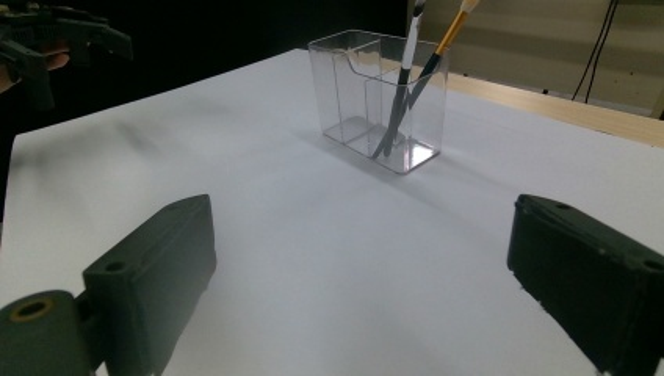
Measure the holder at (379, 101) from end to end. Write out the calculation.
Actual span ≈ 12.1 cm
Edges: (369, 159), (380, 34)
Span in pixels = √((380 - 369)² + (159 - 34)²) = 125 px
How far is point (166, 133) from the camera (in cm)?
44.7
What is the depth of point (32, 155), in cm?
44.3
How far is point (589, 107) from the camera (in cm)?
40.5
